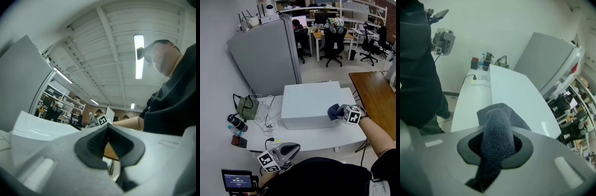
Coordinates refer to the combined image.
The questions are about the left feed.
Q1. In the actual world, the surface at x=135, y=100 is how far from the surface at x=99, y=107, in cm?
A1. Roughly 273.5 cm.

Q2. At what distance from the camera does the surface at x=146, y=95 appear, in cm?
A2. 245.7 cm from the camera.

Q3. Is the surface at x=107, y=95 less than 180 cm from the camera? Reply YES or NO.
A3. NO.

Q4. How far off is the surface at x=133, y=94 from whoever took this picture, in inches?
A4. 111.0 in or so.

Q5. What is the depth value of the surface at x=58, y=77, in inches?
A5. 119.8 in or so.

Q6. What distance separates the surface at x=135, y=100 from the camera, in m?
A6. It's roughly 3.332 m from the lens.

